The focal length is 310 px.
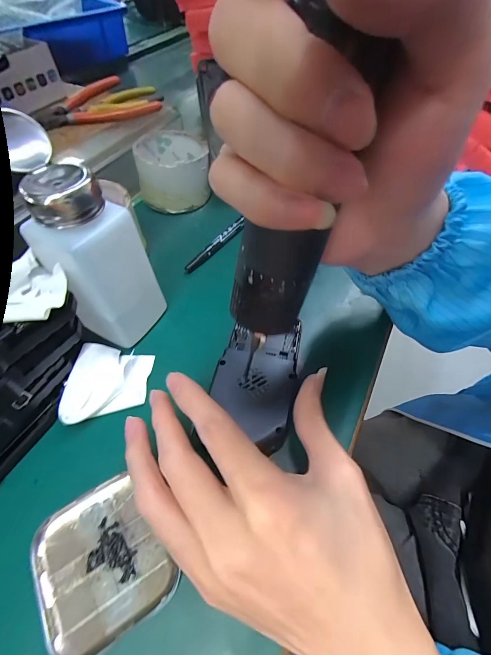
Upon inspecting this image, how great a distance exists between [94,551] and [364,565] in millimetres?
145

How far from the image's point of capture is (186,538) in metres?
0.139

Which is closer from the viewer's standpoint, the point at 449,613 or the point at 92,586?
the point at 92,586

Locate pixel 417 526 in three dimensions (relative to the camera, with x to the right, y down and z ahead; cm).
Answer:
(16.8, 19.5, 30.4)

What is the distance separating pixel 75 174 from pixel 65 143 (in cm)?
21.9

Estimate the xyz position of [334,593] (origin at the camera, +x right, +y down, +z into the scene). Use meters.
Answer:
(0.035, 0.105, 0.122)

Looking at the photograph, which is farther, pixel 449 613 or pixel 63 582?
pixel 449 613

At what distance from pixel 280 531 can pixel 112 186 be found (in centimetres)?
30.2

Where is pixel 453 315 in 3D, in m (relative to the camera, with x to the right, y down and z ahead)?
(0.122, -0.007, 0.182)

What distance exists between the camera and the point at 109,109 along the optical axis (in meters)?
0.362

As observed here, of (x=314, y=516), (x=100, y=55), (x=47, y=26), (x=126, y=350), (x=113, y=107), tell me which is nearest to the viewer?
(x=314, y=516)

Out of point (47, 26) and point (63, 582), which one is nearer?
point (63, 582)

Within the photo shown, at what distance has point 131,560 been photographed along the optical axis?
172 millimetres

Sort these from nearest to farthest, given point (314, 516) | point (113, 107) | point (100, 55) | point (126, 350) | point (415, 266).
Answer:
point (314, 516), point (415, 266), point (126, 350), point (113, 107), point (100, 55)

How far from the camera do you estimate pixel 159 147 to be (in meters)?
0.369

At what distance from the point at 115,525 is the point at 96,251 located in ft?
0.536

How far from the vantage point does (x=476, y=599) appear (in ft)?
0.867

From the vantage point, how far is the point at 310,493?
13.7 centimetres

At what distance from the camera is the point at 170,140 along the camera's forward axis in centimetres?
36.7

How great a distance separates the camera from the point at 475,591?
0.268 meters

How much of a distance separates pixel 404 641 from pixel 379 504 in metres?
0.231

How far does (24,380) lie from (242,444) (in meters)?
0.145

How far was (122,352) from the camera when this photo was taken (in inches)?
9.90
